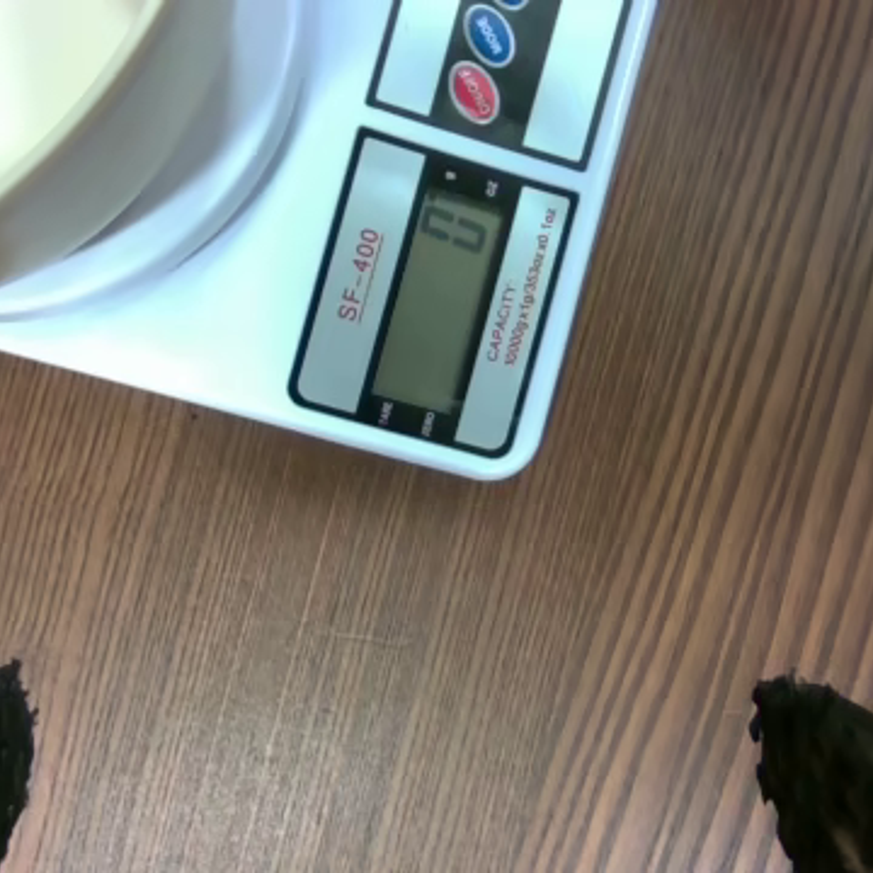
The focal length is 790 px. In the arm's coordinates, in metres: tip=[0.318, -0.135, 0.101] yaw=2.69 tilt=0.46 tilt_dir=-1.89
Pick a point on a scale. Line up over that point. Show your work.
Scale: at (328, 287)
Where the gripper would land: (440, 568)
Gap right in the picture ~ -0.026 m
Gap up in the picture ~ 0.070 m
Picture right, in the arm's axes = (cos(yaw), sin(yaw)) = (cos(2.69), sin(2.69)) = (-0.900, 0.436)
Picture up, in the arm's axes = (-sin(yaw), cos(yaw)) = (-0.436, -0.900)
Move = gap right * picture right + gap up * picture up = -0.026 * (-0.900, 0.436) + 0.070 * (-0.436, -0.900) = (-0.007, -0.074) m
New position = tip + move = (0.318, -0.135) + (-0.007, -0.074) = (0.311, -0.209) m
Length of the move = sqrt((-0.007)**2 + (-0.074)**2) = 0.074 m
Already lined up (within 0.02 m)? 0.074 >= 0.02, so no
